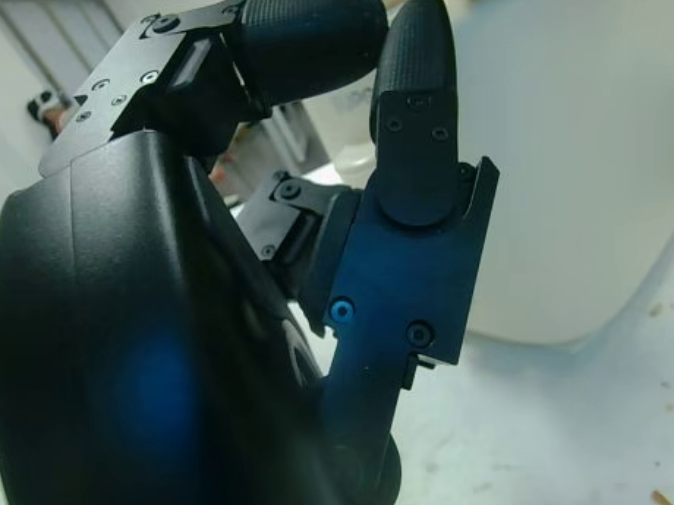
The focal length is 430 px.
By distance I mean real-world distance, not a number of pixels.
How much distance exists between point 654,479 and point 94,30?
405.7cm

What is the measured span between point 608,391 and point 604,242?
6.7cm

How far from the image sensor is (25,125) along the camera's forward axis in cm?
215.4

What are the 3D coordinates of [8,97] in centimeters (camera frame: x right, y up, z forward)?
(-163.6, 77.3, 209.1)

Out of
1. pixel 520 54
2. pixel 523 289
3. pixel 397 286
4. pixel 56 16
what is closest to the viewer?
pixel 397 286

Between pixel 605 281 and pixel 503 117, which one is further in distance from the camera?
pixel 605 281

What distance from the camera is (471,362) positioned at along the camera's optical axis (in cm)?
24.5

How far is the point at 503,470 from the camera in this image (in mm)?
191

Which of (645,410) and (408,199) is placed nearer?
(408,199)

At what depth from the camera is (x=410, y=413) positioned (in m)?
0.24

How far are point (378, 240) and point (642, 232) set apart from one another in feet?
0.70

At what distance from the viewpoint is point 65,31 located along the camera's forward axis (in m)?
2.94

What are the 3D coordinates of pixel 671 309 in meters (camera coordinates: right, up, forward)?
(0.162, -0.028, 0.215)

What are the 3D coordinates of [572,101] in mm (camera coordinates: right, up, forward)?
(94, 60, 176)

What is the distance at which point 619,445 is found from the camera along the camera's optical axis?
0.586 ft

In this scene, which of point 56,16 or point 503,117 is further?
point 56,16

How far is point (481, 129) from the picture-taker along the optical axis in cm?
16.4

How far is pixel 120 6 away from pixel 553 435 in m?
4.35

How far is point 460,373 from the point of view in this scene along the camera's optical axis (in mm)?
242

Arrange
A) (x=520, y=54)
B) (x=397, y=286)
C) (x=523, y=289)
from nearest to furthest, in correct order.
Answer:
(x=397, y=286), (x=520, y=54), (x=523, y=289)

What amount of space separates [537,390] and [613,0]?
0.576 feet

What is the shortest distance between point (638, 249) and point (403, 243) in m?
0.21

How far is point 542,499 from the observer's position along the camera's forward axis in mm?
175
